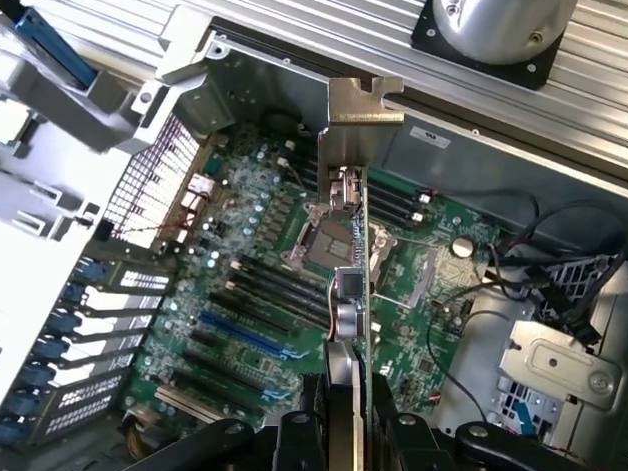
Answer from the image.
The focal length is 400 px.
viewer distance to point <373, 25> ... 469 mm
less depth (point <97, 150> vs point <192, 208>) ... point <192, 208>
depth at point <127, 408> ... 384 mm
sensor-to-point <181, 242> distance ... 397 mm
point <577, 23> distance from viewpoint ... 456 mm
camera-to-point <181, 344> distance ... 393 mm
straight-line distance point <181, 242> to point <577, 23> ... 512 mm
